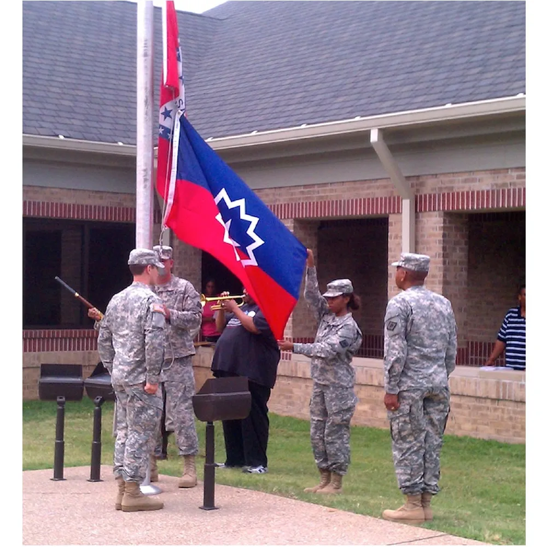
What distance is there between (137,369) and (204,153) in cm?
195

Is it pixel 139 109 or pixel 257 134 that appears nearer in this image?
pixel 139 109

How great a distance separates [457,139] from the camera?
11.8 meters

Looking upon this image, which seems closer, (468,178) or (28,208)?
(468,178)

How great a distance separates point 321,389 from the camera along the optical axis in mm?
8336

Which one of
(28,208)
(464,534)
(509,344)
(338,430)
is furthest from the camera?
(28,208)

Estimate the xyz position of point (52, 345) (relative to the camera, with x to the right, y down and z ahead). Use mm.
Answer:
(-3271, 1074, 15047)

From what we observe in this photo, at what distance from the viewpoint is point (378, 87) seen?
530 inches

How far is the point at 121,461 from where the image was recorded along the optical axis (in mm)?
7426

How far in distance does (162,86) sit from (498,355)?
20.2ft

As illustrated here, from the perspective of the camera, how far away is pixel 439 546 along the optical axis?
21.3 feet

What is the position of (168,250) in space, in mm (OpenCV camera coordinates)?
(-917, -198, 8836)

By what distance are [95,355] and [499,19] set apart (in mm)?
7594

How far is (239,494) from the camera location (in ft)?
26.6

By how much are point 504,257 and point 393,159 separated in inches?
133

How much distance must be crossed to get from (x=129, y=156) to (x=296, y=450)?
5.86 m

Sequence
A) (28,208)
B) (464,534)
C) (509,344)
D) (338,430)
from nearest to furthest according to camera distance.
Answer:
(464,534)
(338,430)
(509,344)
(28,208)

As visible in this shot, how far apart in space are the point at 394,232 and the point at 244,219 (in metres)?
4.63

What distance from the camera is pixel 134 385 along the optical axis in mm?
7371

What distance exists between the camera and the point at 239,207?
8.23 m

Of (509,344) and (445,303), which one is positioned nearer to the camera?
(445,303)

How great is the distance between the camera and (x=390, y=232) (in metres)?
12.6

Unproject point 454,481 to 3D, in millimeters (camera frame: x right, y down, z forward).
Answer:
(1684, 1928, 9430)
